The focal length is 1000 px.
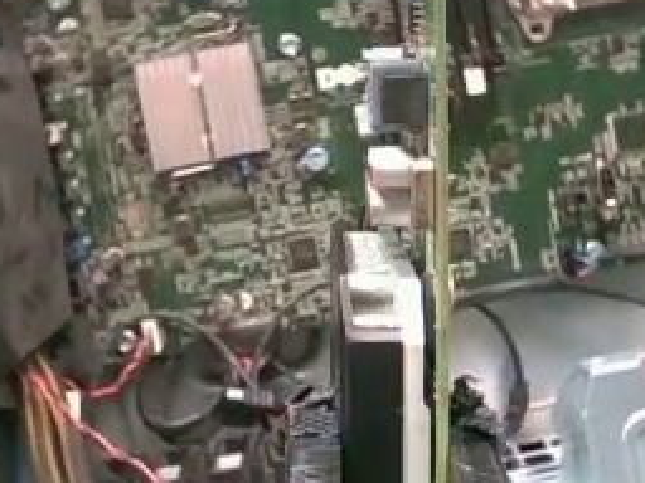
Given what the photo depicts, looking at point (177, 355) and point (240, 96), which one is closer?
point (240, 96)

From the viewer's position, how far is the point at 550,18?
0.37m

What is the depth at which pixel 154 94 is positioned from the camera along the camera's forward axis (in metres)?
0.37

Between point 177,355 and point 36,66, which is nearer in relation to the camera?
point 36,66

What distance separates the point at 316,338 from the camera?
392 mm

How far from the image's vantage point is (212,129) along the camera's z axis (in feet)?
1.21

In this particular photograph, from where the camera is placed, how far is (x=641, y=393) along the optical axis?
1.012 feet

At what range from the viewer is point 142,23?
369 millimetres

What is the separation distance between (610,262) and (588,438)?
0.304 feet

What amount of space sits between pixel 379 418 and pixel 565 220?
0.27 meters

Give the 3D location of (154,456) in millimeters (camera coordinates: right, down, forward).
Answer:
(-58, 73, 352)

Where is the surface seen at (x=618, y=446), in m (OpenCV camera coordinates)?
(0.091, 0.063, 0.312)

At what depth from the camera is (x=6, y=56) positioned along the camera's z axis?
1.077 feet

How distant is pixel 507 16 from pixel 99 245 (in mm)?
178

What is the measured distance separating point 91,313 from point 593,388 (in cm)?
18.9

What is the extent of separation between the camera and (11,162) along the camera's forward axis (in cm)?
31.5

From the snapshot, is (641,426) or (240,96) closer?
(641,426)
